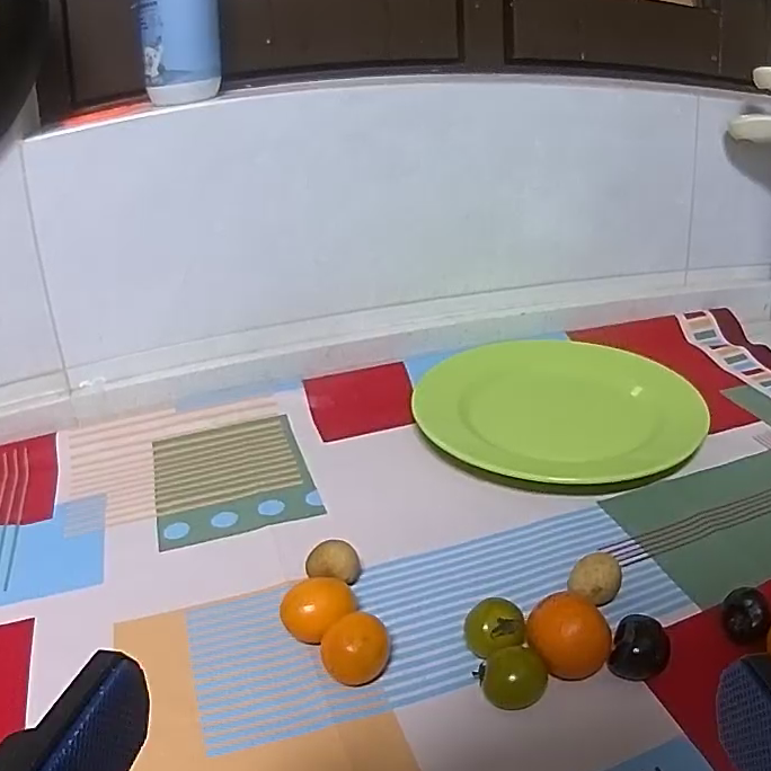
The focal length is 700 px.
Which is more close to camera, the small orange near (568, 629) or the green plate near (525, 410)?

small orange

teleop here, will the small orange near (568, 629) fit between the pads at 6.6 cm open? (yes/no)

Yes

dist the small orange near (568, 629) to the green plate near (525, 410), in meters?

0.25

